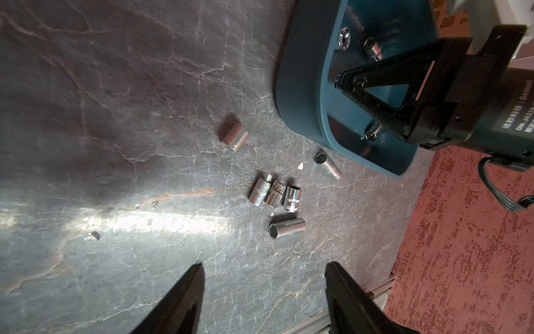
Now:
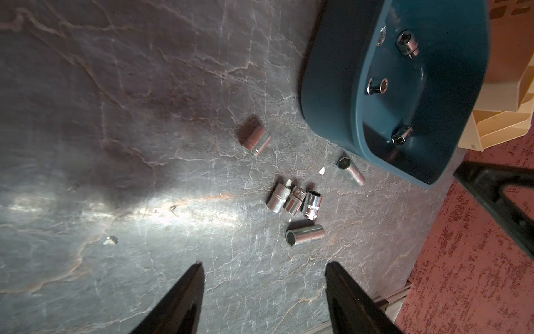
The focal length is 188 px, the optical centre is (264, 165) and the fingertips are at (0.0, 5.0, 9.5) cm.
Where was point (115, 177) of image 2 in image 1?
[96, 173]
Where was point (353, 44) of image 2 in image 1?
[316, 47]
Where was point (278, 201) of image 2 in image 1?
[259, 194]
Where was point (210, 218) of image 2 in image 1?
[192, 213]
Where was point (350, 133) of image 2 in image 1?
[319, 130]
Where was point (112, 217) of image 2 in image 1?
[94, 213]
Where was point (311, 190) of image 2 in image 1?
[291, 184]
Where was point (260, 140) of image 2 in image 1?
[237, 136]
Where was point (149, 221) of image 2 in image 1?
[131, 217]
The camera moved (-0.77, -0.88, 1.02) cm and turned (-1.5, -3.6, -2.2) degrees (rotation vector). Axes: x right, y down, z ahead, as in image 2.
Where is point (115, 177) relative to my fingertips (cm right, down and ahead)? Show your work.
Same point in image 1: (96, 173)
Lens distortion: small
Without the rotation = (96, 173) rotated by (1.5, 3.6, 2.2) degrees = (116, 162)
Parallax in y = 162 - 177 = -15 px
Pixels from centre = 162 - 165 = -3 px
Depth = (focal length · move down - pixels from centre · move ahead) / parallax = (188 · (-0.88) - (-3) · 1.02) / (-15) = (-165.44 - (-3.06)) / (-15) = -162.38 / (-15) = 10.8 cm
Right of the camera = (x - centre x) · depth / focal length = (115 - 264) · 10.8 / 188 = -8.6 cm
Down from the camera = (y - centre y) · depth / focal length = (177 - 165) · 10.8 / 188 = 0.7 cm
Offset = (right, down, depth) - fingertips = (-8.6, 0.7, 10.8) - (0.0, 5.0, 9.5) = (-8.6, -4.3, 1.3) cm
Between the fingers? no
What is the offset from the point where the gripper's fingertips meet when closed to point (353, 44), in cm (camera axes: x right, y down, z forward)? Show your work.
Same point in image 1: (316, 47)
Lens distortion: small, but non-square pixels can throw off triangulation
Estimated depth ≈ 11.2 cm
Right of the camera ≈ 5.3 cm
Down from the camera ≈ -6.8 cm
Offset = (right, down, depth) - fingertips = (5.3, -6.8, 11.2) - (0.0, 5.0, 9.5) = (5.3, -11.8, 1.7) cm
Between the fingers? no
